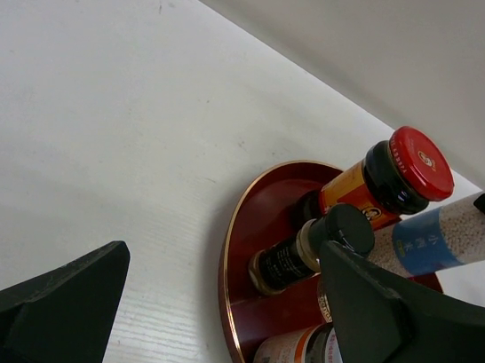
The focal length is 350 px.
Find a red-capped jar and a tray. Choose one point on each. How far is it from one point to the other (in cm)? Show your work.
Red-capped jar: pixel (402, 174), depth ≈ 25.6 cm
Tray: pixel (254, 317), depth ≈ 28.6 cm
Offset in the image plane ≈ 15.8 cm
Depth offset = 28.6 − 25.6 = 3.0 cm
Straight-line distance = √(offset in the image plane² + depth offset²) = √(15.8² + 3.0²) = 16.1 cm
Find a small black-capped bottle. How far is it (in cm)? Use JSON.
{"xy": [286, 264], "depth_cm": 26.5}
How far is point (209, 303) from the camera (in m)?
0.274
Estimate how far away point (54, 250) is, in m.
0.232
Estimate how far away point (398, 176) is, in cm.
25.8
